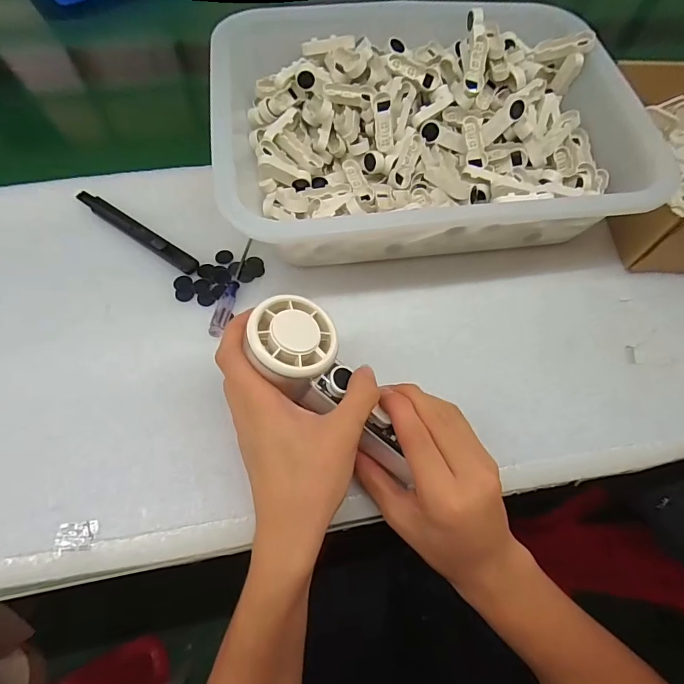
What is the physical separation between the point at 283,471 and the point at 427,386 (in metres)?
0.145

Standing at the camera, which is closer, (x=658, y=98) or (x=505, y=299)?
(x=505, y=299)

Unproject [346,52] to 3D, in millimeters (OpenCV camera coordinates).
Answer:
(4, -266, 395)

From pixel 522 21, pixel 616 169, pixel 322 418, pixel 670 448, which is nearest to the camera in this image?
pixel 322 418

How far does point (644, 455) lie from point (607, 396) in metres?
0.048

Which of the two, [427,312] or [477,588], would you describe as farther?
[427,312]

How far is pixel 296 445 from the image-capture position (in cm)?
23.6

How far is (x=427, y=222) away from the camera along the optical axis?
0.335 m

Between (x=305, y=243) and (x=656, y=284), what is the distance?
31.8 cm

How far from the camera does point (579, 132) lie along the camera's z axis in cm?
39.4

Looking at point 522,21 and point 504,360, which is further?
point 522,21

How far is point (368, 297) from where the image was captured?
1.205ft

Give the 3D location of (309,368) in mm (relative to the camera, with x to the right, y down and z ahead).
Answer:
(-20, 16, 259)

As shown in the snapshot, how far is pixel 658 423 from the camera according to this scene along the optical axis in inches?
12.59

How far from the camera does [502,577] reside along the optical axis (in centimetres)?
24.8

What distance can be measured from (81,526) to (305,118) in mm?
369

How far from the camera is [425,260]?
38.3 centimetres

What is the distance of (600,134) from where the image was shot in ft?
1.246

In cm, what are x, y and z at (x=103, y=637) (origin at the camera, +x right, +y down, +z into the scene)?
(-49.2, 61.0, 88.3)

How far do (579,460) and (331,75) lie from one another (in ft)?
1.263

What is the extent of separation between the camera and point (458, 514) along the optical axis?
0.738 ft

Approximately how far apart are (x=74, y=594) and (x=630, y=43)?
1554mm

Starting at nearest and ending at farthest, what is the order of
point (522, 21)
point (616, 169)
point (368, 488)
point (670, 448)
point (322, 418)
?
point (322, 418) → point (368, 488) → point (670, 448) → point (616, 169) → point (522, 21)
